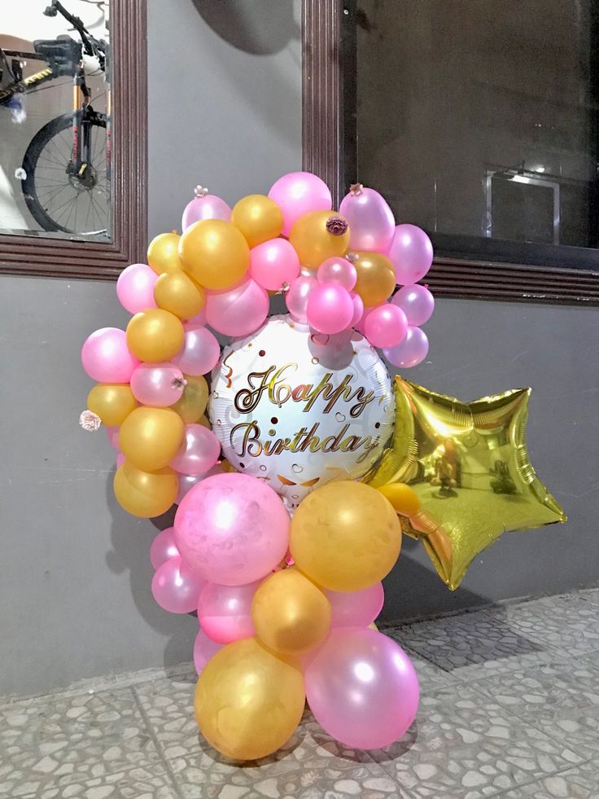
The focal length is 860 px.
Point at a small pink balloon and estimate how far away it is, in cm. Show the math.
Position in the image: (368, 220)
Endpoints: (357, 184), (380, 251)
Span in pixels = sqrt((380 - 357)**2 + (251 - 184)**2) = 71 px
True span ~ 15.7 cm
Depth = focal length * true span / span in pixels = 860 * 15.7 / 71 = 190.2 cm
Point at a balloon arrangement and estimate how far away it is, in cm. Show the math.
Position in the image: (296, 454)
Endpoints: (272, 189), (333, 735)
Span in pixels = sqrt((333 - 272)**2 + (735 - 189)**2) = 549 px
True span ~ 119.2 cm
Depth = focal length * true span / span in pixels = 860 * 119.2 / 549 = 186.7 cm
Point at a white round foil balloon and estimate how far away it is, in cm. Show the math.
Position in the image: (301, 406)
Endpoints: (212, 392), (392, 422)
Span in pixels = sqrt((392 - 212)**2 + (422 - 392)**2) = 182 px
True span ~ 40.5 cm
Depth = focal length * true span / span in pixels = 860 * 40.5 / 182 = 191.4 cm
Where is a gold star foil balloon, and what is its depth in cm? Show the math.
Position in the image: (464, 473)
Endpoints: (415, 384), (491, 542)
Span in pixels = sqrt((491 - 415)**2 + (542 - 384)**2) = 175 px
True span ~ 41.7 cm
Depth = focal length * true span / span in pixels = 860 * 41.7 / 175 = 204.9 cm
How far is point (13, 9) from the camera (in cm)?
218.5
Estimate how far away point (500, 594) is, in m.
2.780
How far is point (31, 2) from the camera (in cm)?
219.2
